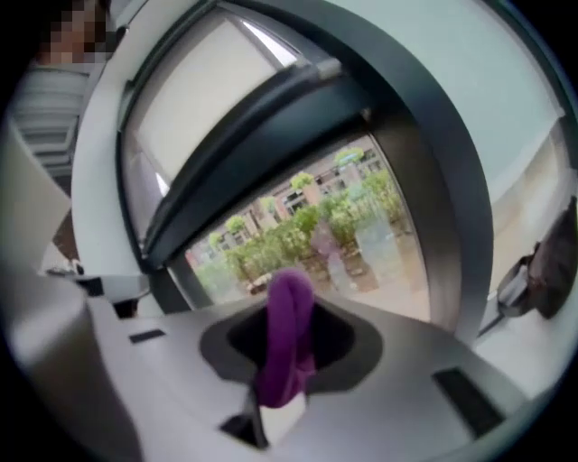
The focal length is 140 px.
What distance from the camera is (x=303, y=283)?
83 millimetres

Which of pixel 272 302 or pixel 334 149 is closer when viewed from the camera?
pixel 272 302

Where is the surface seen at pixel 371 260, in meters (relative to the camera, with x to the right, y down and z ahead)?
(0.175, 0.074, 0.278)

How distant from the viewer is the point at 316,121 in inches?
7.56

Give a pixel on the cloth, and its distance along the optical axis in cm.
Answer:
(291, 326), 7.8 cm

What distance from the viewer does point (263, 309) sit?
0.262 feet

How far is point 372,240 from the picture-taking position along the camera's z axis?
26.7 cm

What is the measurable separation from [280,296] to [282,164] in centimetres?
26.3

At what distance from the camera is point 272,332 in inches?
3.04

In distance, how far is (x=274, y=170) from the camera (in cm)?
28.3

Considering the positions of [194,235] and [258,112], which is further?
[194,235]

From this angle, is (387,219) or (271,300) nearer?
(271,300)

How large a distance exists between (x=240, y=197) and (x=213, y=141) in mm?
146

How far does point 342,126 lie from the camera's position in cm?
21.5

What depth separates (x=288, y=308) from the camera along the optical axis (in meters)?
0.08

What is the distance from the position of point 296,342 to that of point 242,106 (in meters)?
0.29

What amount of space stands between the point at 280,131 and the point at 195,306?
80.6cm

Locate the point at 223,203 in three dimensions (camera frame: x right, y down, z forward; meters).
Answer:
(-0.163, -0.056, 0.295)
